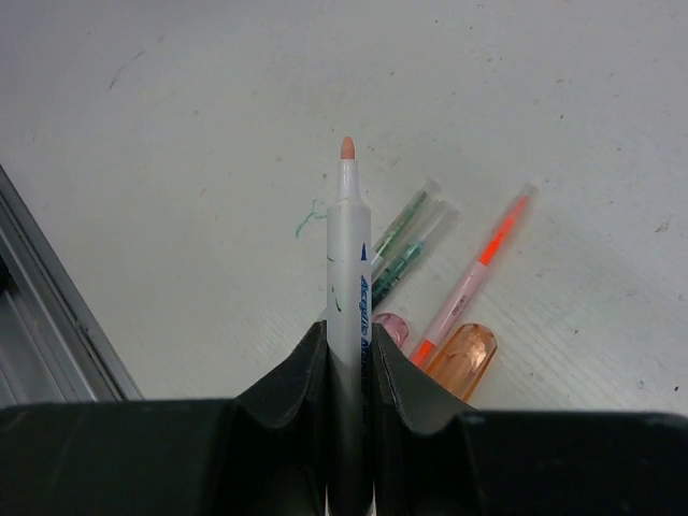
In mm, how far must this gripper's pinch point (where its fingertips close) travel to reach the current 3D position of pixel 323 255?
105

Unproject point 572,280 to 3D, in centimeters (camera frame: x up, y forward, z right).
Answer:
(-0.8, 21.1, 11.0)

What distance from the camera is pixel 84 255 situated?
0.985ft

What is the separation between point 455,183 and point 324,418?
0.18 meters

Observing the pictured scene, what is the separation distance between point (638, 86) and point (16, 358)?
0.42 m

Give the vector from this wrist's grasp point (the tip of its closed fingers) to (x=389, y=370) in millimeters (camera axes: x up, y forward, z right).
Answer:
(-6, -53, 10)

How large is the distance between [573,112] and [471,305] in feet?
0.41

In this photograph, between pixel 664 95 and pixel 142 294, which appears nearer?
pixel 664 95

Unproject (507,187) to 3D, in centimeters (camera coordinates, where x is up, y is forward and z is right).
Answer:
(4.3, 23.3, 8.6)

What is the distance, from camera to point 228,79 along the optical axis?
313 mm

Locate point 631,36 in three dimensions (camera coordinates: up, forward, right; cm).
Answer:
(13.1, 24.0, 16.0)

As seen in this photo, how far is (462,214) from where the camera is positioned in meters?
0.24

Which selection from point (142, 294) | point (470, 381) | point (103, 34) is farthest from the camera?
point (103, 34)

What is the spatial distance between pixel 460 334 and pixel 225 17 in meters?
0.30

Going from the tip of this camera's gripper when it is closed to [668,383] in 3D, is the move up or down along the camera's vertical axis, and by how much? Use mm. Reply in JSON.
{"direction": "down", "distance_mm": 36}

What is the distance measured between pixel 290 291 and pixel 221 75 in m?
0.18

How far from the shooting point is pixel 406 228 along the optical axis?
0.24 meters

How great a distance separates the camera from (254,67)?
1.015ft

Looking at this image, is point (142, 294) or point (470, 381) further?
point (142, 294)

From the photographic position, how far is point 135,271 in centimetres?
28.4

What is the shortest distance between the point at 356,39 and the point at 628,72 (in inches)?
6.69

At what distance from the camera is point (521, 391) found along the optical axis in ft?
0.66

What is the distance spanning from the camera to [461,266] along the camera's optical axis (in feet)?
0.75

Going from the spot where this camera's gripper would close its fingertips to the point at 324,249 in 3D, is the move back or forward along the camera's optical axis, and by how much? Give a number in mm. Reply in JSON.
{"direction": "forward", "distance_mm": 102}

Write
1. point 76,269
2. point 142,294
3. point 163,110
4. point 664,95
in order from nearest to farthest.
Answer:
point 664,95 → point 142,294 → point 76,269 → point 163,110

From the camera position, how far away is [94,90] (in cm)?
35.1
